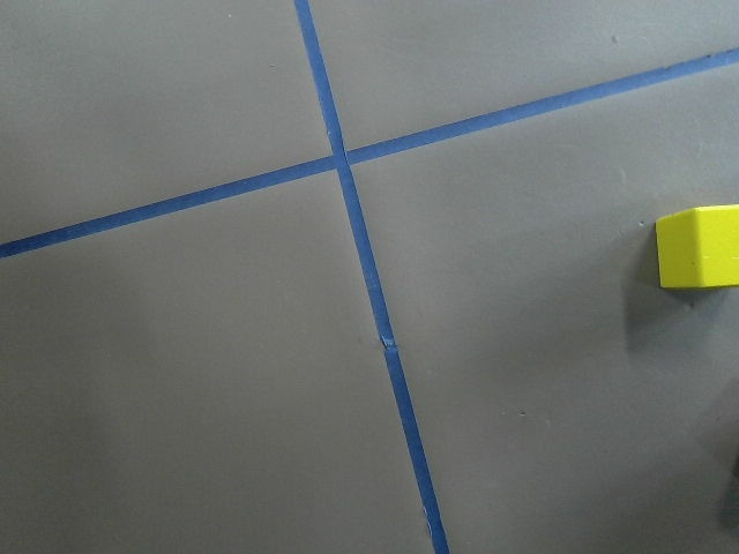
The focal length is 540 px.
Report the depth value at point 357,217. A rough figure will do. Estimated at 15 in.
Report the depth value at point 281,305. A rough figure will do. Estimated at 15 in.
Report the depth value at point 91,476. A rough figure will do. Estimated at 15 in.
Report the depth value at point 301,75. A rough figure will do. Estimated at 15 in.
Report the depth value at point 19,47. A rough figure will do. Estimated at 15 in.
